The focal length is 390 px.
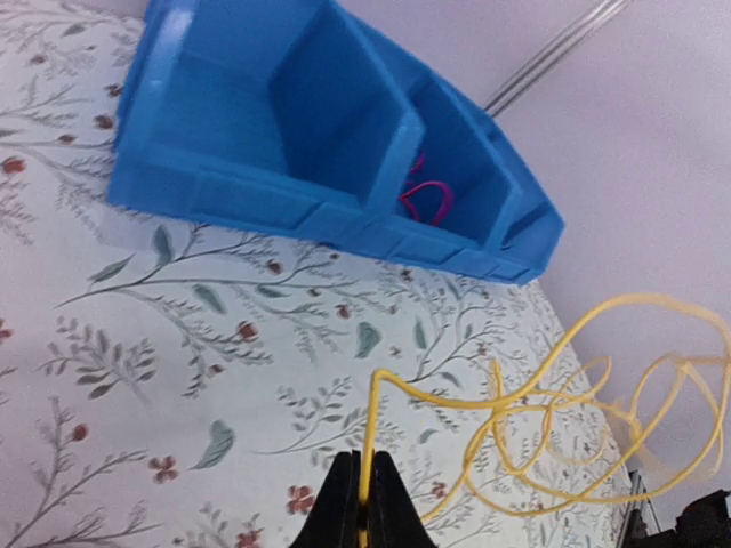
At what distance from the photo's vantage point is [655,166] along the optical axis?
0.509m

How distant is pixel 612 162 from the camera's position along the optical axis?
0.561 m

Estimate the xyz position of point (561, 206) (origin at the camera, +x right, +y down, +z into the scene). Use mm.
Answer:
(356, -112, 628)

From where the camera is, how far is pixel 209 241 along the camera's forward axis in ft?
0.722

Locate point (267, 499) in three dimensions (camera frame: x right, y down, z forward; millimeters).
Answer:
(-44, 108, 157)

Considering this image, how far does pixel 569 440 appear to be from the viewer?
38.5 cm

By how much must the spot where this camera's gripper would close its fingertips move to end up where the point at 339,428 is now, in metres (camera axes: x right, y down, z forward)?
(-0.013, 0.038, 0.113)

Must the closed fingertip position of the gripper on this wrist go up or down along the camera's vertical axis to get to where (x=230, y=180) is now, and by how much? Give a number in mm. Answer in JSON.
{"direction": "up", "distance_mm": 94}

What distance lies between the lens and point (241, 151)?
276mm

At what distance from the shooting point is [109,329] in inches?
5.97

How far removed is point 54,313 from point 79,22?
0.925ft

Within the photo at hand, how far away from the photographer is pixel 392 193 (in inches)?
9.39

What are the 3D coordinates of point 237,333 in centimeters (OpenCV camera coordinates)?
(-6.7, 3.5, 19.9)

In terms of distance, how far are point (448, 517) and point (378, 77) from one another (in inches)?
11.62

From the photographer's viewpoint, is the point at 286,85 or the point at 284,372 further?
the point at 286,85

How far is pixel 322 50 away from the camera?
292 mm

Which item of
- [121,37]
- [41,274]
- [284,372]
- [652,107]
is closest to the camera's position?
[41,274]

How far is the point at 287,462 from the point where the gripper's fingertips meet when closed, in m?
0.100

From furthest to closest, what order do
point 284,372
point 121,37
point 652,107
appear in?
1. point 652,107
2. point 121,37
3. point 284,372

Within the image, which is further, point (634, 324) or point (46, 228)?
point (634, 324)

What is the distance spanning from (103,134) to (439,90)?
0.334m

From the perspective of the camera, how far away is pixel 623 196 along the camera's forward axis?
55.1cm

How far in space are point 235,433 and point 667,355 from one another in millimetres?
649

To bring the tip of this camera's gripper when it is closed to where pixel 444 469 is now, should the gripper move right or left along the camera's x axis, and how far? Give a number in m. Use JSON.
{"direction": "right", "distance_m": 0.056}

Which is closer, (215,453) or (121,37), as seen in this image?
(215,453)

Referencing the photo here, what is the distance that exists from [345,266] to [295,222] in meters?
0.081

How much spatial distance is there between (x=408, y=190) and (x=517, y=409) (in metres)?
0.251
